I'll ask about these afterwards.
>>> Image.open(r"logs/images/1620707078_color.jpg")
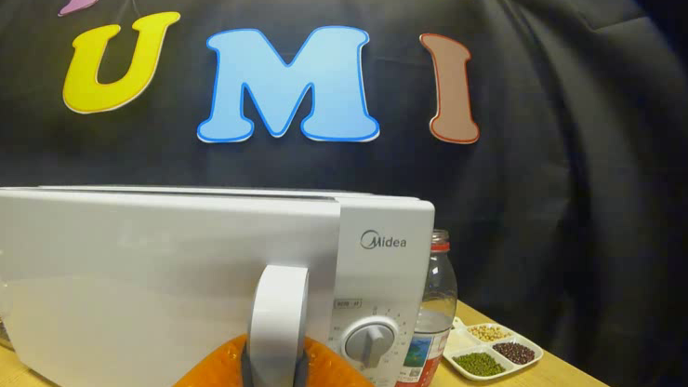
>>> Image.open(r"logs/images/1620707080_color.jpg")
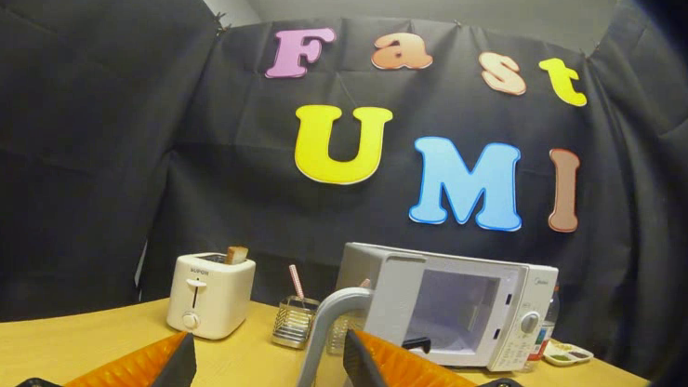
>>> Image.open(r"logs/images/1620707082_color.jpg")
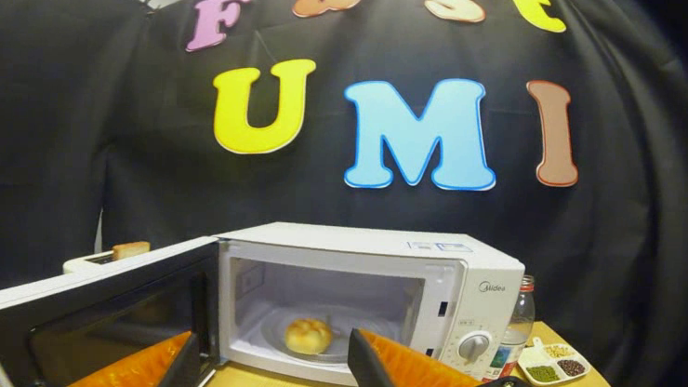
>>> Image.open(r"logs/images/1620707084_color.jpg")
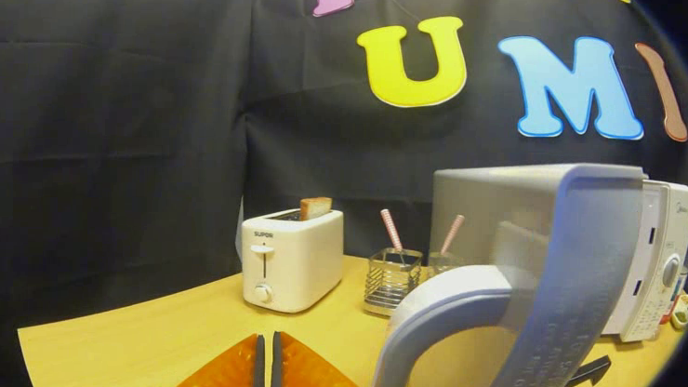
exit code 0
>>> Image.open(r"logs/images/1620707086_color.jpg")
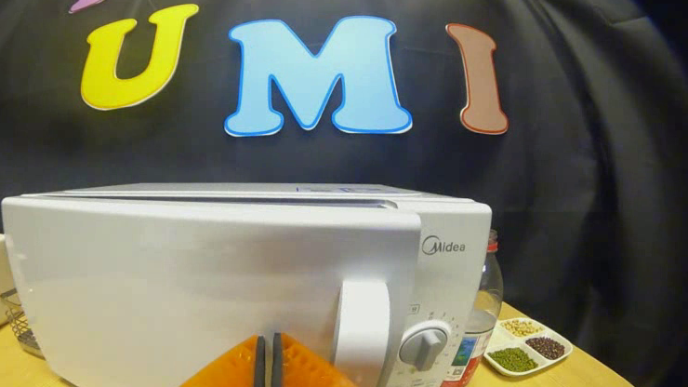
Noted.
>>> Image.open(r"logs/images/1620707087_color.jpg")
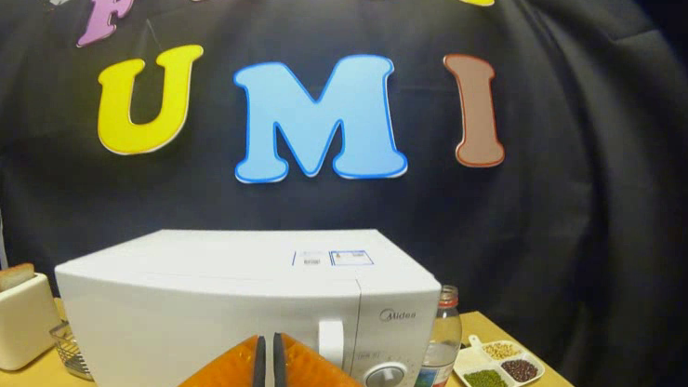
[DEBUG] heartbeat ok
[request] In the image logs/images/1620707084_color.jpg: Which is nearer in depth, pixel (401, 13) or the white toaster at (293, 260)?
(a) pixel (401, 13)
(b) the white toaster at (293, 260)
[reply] b
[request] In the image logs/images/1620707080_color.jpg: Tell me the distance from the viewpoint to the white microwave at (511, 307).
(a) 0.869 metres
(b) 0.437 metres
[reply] b
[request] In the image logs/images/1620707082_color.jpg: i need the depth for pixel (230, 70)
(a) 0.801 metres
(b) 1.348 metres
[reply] a
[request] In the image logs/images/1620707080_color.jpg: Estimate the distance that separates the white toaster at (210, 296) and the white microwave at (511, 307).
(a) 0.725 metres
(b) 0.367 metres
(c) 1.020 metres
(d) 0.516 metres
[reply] d
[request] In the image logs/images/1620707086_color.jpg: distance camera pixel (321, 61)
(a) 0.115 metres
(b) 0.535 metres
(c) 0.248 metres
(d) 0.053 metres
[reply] b
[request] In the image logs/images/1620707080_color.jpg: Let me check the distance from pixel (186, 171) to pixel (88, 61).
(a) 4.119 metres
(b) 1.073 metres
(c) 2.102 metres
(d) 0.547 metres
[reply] d
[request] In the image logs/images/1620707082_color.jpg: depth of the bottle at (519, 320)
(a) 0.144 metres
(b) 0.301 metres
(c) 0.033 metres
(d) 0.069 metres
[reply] b
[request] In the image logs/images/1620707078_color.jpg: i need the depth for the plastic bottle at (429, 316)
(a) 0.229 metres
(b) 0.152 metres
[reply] a
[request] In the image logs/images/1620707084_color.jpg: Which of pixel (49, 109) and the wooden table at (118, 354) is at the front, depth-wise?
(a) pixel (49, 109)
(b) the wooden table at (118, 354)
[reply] b
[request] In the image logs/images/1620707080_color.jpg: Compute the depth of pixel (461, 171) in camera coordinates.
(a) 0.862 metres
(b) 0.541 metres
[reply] a
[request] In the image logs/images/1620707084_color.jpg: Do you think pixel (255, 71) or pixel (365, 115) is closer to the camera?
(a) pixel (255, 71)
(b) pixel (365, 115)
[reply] b
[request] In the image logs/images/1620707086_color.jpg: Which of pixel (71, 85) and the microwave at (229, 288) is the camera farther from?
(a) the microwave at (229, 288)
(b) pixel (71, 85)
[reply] b
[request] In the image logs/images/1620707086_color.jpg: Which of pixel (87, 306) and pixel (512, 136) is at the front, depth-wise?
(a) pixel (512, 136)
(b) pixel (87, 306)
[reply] b
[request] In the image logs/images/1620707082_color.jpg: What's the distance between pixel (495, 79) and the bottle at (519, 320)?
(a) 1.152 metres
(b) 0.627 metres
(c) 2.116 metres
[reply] b
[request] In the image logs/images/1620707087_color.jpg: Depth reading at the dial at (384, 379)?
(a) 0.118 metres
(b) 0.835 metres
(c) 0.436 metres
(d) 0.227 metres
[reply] d
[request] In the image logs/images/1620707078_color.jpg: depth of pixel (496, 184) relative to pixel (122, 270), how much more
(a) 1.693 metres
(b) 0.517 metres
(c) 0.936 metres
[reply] b
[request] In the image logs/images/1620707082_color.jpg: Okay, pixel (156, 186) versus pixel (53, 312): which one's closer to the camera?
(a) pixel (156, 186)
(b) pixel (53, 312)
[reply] b
